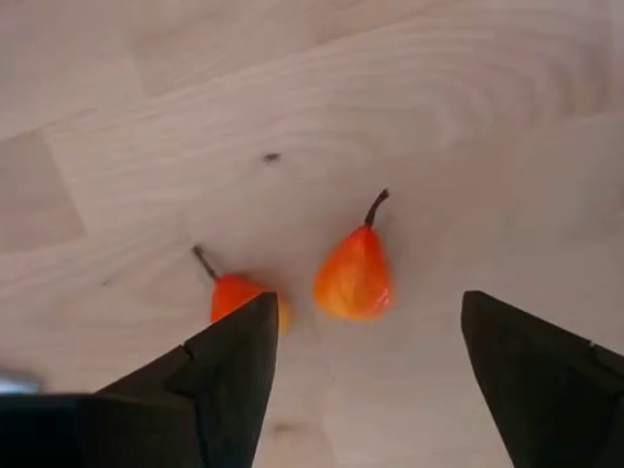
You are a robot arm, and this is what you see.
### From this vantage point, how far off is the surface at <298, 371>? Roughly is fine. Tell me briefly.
About 20 cm from the camera.

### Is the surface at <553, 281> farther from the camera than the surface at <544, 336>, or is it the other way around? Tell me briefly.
Probably the surface at <553, 281>.

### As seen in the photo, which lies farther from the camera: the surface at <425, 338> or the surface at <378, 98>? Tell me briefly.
That's the surface at <425, 338>.

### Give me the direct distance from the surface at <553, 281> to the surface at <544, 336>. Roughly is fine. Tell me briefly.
Approximately 11 cm.

